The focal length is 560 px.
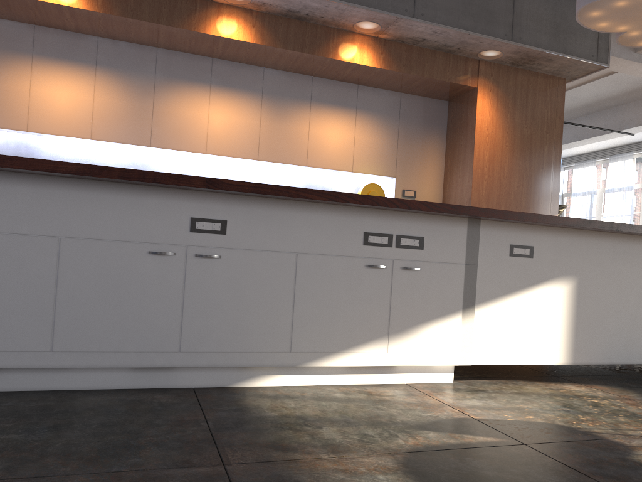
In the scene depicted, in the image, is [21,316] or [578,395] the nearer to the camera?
[21,316]

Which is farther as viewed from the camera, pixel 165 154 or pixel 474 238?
pixel 165 154

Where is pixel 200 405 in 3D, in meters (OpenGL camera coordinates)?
(-0.60, -0.63, -2.31)

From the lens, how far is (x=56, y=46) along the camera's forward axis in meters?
4.69

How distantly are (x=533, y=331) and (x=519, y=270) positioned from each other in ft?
1.20

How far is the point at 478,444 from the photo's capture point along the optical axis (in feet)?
6.62

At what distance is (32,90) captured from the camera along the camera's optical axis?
182 inches

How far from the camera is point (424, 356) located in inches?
116

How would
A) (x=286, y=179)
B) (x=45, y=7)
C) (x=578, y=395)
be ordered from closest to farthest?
(x=578, y=395) < (x=45, y=7) < (x=286, y=179)

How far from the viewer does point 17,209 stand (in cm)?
228

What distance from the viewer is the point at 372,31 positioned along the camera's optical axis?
501 centimetres

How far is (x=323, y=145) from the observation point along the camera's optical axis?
553 centimetres

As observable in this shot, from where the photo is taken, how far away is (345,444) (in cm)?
193

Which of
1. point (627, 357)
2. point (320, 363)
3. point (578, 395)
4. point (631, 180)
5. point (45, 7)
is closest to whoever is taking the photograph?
point (320, 363)

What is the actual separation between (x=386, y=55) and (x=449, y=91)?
90 cm

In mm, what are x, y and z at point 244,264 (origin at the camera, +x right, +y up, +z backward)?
(-472, -53, -2607)

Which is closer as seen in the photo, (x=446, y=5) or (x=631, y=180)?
(x=446, y=5)

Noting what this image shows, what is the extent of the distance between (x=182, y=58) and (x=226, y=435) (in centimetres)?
408

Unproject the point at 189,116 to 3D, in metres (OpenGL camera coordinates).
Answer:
(-1.42, 1.25, -5.08)

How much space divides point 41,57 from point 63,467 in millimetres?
4194

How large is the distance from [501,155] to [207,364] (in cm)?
405

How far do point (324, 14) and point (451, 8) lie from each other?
1109 mm

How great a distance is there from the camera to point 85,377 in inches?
95.5
